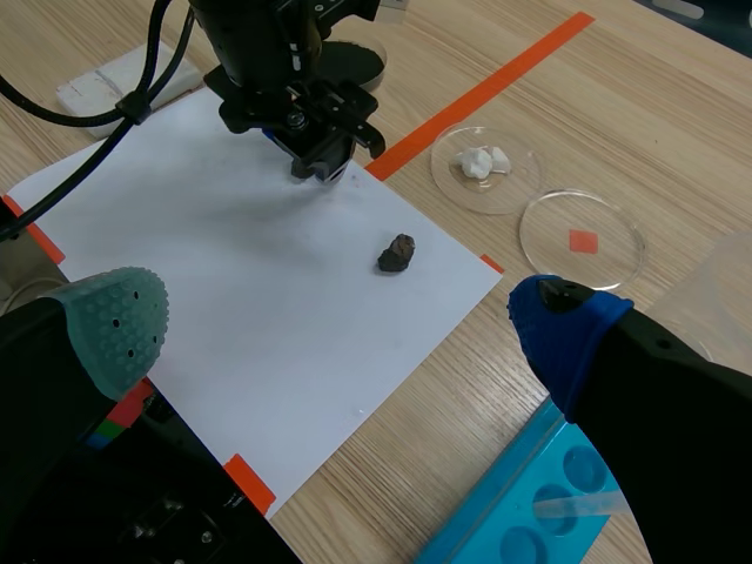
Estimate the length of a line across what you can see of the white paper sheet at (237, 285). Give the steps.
Real span ≈ 20.8 cm
Endpoints: (150, 373), (357, 166)
Apparent span = √((357 − 150)² + (373 − 166)²) = 293 px
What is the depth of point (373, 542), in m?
0.242
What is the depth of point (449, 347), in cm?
29.7
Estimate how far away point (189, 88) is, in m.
0.393
